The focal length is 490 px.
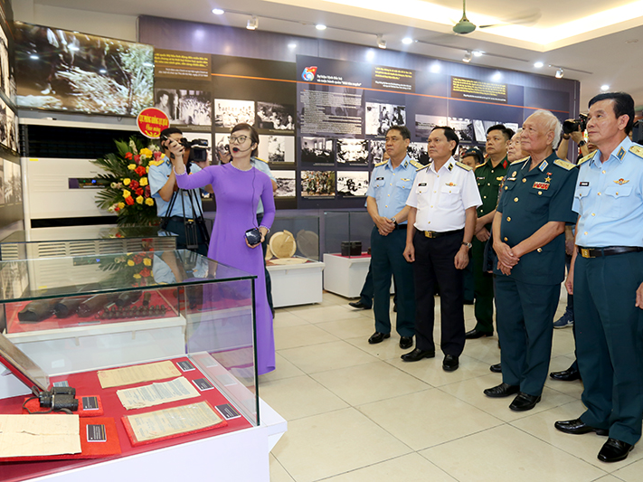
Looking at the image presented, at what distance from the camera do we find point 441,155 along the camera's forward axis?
11.8ft

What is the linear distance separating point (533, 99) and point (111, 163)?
7.04 metres

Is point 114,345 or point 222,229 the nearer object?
point 114,345

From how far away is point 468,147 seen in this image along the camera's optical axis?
7.67 metres

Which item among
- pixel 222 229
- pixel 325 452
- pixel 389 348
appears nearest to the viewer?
pixel 325 452

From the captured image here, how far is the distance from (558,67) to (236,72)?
5467 millimetres

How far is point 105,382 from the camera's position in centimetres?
155

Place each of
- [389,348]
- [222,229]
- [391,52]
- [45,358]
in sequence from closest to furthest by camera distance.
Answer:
1. [45,358]
2. [222,229]
3. [389,348]
4. [391,52]

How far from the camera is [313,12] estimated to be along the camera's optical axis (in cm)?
566

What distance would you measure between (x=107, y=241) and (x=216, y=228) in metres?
0.79

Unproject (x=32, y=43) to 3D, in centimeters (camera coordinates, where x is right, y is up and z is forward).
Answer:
(-254, 173, 439)

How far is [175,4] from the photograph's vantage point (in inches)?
211

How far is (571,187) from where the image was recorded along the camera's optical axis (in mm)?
2777

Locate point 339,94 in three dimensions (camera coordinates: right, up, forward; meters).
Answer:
(0.25, 2.02, 6.75)

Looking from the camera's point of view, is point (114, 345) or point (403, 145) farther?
point (403, 145)

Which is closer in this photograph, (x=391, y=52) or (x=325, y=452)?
(x=325, y=452)

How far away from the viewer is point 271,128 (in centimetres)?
636

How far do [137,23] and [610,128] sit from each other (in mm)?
5217

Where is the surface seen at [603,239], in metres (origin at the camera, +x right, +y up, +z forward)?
(1.38, 0.01, 2.35)

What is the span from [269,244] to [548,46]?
205 inches

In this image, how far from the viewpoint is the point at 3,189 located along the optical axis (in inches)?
126

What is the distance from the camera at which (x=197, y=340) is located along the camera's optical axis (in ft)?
5.68

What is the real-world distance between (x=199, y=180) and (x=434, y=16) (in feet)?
16.0
